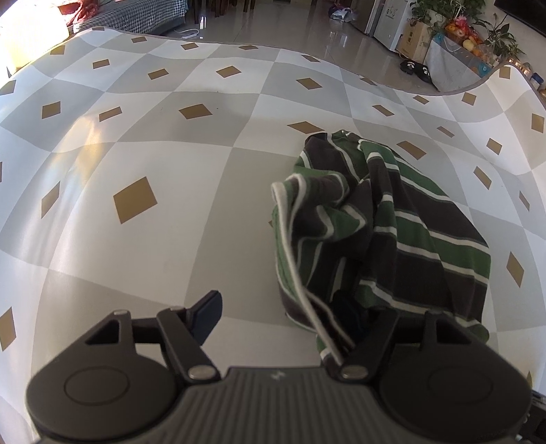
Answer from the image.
[INFO] the spot at (125, 368) camera distance: 5.4 centimetres
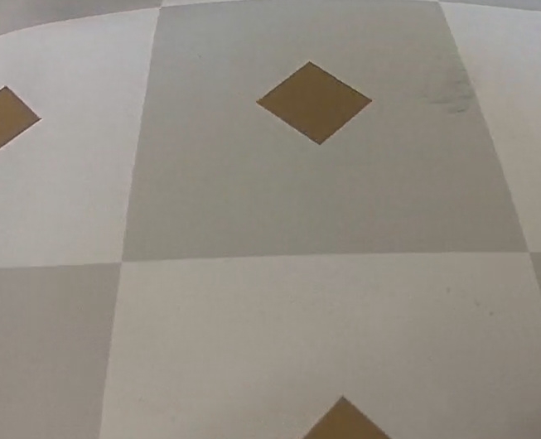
[INFO] the spot at (109, 162) camera distance: 28.9 centimetres
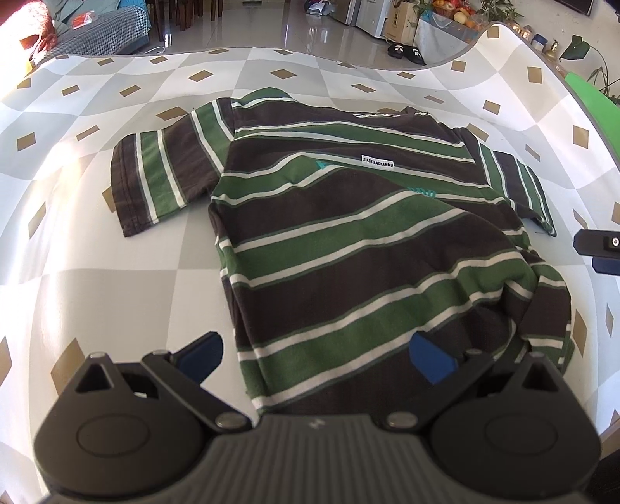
[INFO] the spot at (152, 309) camera distance: 19.1 centimetres
